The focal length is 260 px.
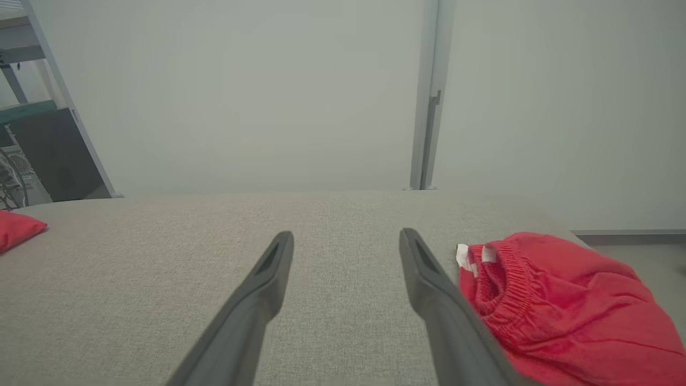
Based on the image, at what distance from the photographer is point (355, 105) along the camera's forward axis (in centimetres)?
68.3

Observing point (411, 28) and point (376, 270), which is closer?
point (376, 270)

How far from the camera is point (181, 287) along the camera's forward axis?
0.882 feet

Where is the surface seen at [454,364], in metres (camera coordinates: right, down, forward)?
(0.026, 0.036, 0.061)

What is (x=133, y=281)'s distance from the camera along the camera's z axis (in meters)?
0.278

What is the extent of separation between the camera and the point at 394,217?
381mm

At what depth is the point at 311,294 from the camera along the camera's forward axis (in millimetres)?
257

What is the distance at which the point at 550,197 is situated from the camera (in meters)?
0.781

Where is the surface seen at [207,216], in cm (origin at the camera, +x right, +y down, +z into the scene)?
(-20.6, 0.5, 40.1)

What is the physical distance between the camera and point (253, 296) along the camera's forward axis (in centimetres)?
7.5

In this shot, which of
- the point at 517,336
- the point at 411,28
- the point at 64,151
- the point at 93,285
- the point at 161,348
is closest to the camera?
the point at 517,336

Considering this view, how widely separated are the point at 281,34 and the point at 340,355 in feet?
2.244

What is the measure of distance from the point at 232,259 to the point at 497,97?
0.714 meters

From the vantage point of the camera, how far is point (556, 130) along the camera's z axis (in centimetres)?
68.5

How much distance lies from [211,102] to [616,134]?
1.085m

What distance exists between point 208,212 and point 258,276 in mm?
384

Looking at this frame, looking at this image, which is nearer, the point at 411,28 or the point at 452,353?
the point at 452,353

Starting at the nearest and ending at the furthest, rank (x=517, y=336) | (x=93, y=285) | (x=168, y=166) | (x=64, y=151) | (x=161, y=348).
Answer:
1. (x=517, y=336)
2. (x=161, y=348)
3. (x=93, y=285)
4. (x=168, y=166)
5. (x=64, y=151)

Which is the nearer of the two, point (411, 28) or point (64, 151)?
point (411, 28)

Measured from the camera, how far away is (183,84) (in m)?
0.676

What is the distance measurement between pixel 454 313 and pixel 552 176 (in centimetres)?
90.2

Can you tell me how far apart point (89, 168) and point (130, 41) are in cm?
130.7

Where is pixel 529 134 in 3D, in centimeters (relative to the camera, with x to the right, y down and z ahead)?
(50.2, -21.1, 69.5)
